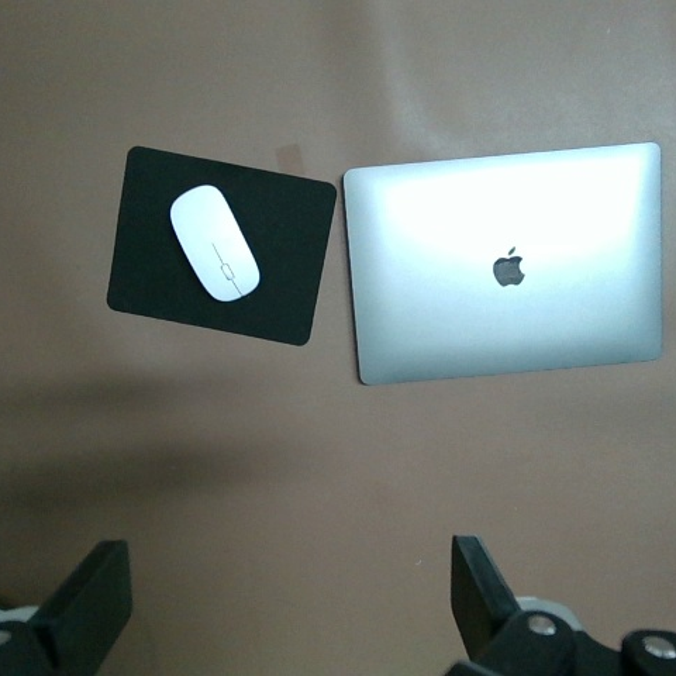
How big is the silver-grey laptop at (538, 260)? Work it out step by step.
True span ~ 30.3 cm
Edge pixels: (351, 277), (661, 250)
Apparent span = sqrt((661 - 351)**2 + (277 - 250)**2) = 311 px
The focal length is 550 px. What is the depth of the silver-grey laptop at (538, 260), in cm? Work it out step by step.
Distance = focal length * true span / apparent span = 550 * 30.3 / 311 = 53.6 cm
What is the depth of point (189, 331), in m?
0.550
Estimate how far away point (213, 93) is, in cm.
51.7
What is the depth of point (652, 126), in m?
0.516
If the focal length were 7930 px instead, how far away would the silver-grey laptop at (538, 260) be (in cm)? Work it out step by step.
Distance = focal length * true span / apparent span = 7930 * 30.3 / 311 = 772.6 cm
